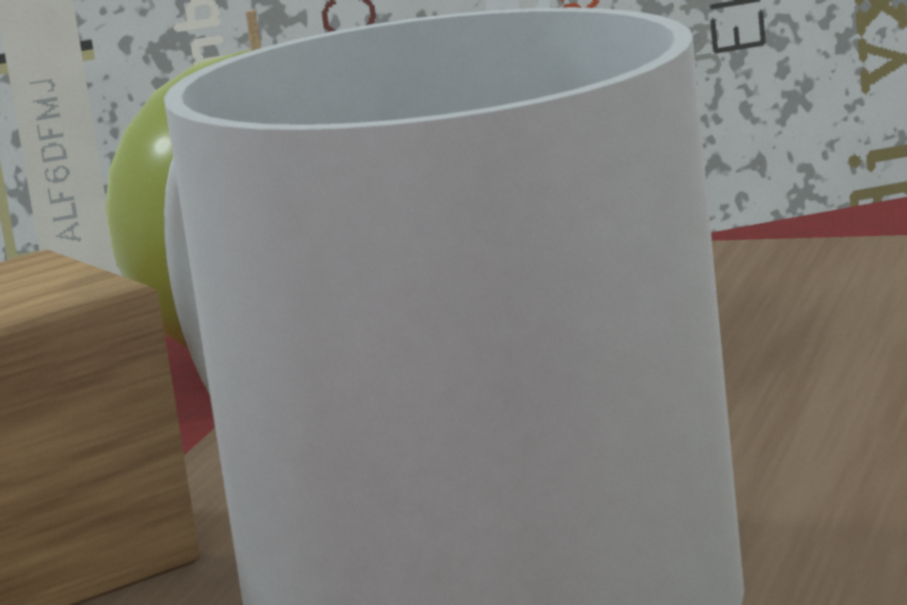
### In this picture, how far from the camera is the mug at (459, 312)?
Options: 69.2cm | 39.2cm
39.2cm

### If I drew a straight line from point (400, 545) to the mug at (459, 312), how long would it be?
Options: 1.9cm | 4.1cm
4.1cm

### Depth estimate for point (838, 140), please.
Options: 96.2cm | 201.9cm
96.2cm

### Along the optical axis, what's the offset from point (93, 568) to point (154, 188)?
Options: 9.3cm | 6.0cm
9.3cm

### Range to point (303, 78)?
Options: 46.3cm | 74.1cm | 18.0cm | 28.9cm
46.3cm

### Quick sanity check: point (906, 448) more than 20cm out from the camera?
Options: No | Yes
Yes

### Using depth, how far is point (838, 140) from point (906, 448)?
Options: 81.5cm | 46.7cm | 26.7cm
46.7cm

